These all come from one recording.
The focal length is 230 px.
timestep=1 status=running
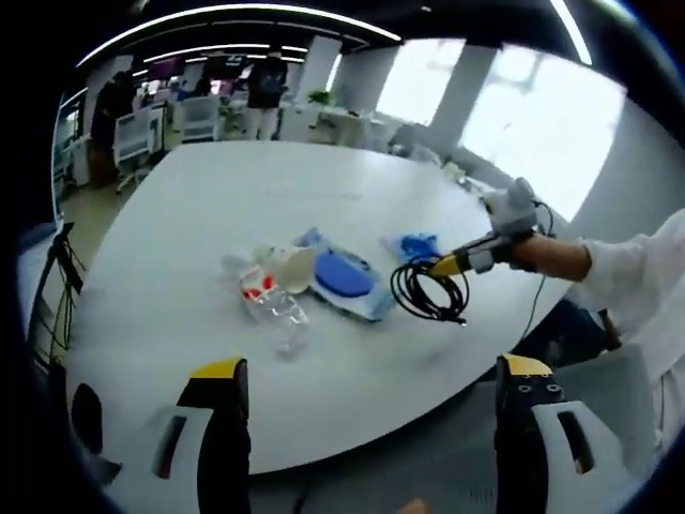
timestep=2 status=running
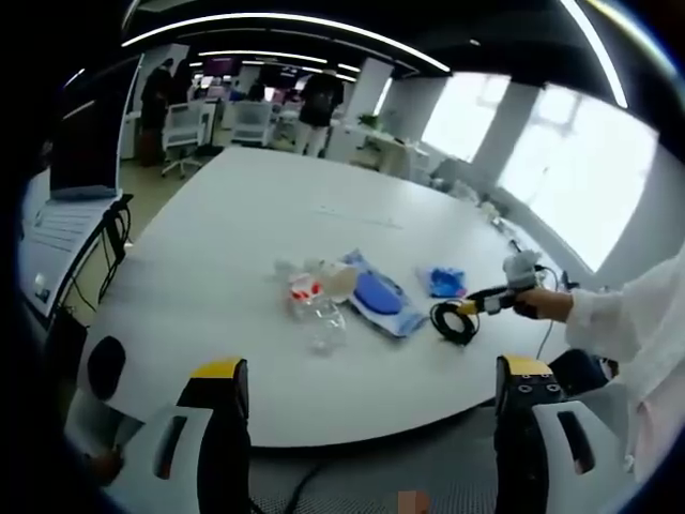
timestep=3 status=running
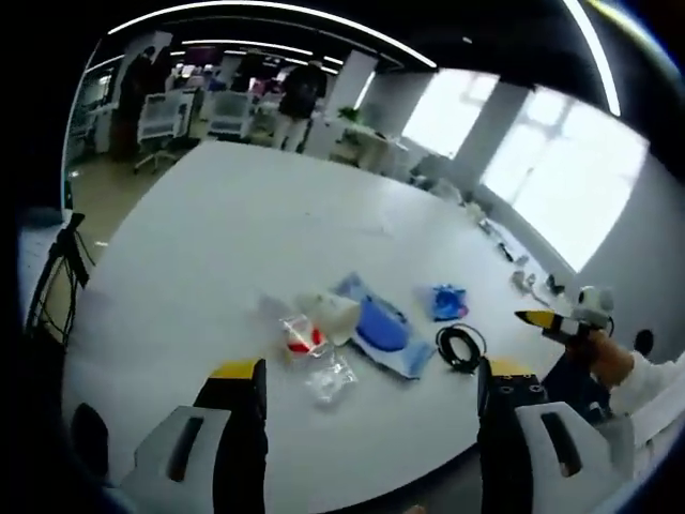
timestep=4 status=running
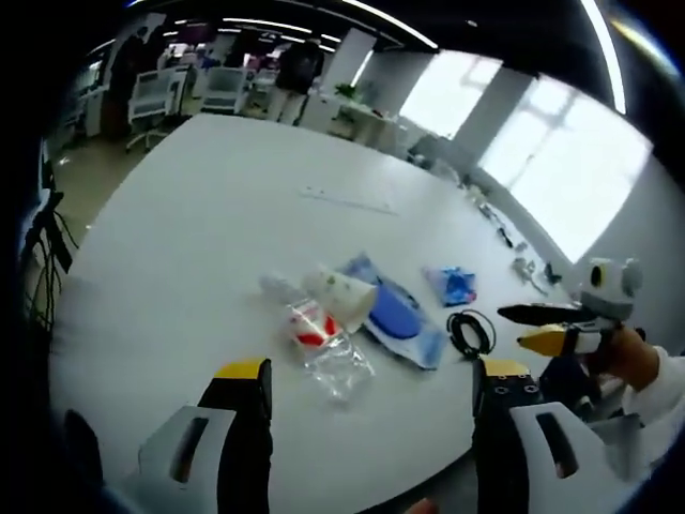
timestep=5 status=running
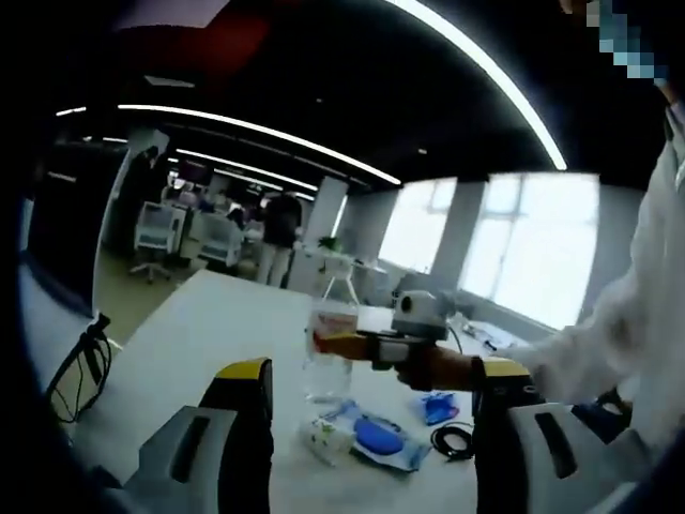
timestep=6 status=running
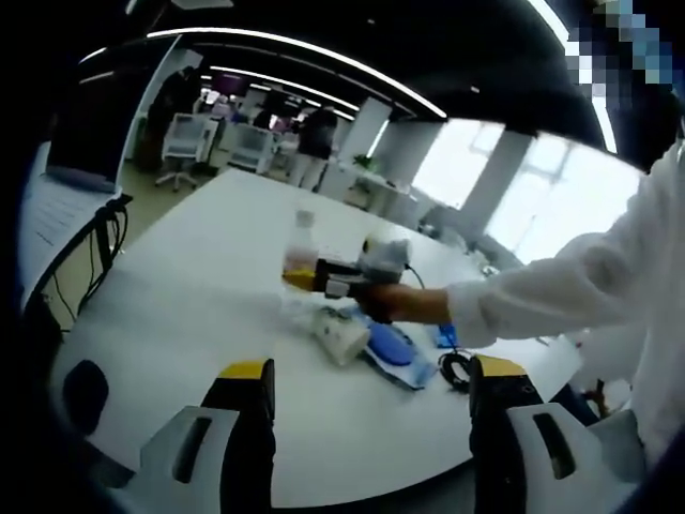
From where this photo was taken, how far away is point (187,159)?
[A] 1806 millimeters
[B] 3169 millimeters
A
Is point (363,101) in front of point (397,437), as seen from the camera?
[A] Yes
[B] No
B
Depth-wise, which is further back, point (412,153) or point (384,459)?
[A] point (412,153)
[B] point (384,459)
A
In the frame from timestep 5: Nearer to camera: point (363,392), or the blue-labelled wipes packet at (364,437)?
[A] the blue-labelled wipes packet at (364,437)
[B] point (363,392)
A
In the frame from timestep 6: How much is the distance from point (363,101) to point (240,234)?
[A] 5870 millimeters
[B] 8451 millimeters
A
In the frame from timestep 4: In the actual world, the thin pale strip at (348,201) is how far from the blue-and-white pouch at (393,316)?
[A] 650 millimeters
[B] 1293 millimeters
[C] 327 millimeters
C
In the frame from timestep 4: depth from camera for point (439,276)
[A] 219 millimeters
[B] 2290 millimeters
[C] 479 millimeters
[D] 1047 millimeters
C
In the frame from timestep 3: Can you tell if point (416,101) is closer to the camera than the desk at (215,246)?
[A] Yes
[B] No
B
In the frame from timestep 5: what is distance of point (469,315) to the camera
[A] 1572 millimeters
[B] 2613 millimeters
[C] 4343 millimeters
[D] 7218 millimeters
B
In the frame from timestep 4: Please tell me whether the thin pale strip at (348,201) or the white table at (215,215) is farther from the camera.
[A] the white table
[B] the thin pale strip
B
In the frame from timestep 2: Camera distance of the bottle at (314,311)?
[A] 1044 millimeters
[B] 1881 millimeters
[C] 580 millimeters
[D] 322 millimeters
D
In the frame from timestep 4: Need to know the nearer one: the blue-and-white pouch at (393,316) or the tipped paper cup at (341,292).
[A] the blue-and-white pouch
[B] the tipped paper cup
B
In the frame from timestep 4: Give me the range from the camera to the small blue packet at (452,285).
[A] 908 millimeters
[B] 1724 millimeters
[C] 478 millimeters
C
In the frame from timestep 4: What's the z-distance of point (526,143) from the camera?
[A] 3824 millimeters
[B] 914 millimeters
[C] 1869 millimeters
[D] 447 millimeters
C
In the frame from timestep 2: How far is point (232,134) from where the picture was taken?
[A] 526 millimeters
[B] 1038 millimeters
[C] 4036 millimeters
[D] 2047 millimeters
D
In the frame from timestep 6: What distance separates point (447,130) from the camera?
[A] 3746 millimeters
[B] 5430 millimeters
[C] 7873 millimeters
A
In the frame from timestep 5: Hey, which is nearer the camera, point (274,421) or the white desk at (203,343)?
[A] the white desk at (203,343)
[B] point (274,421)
B
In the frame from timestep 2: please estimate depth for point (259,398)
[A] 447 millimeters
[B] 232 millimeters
B
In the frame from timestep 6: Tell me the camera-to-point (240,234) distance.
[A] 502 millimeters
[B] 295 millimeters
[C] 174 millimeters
A
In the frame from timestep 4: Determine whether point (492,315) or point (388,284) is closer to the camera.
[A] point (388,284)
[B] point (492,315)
A
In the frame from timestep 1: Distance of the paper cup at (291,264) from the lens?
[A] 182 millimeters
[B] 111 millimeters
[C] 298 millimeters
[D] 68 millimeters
C
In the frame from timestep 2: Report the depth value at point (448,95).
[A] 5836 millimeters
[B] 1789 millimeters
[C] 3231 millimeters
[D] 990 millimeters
C
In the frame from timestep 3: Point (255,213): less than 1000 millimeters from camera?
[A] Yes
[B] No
A
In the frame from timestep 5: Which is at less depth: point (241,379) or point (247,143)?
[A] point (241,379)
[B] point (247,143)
A
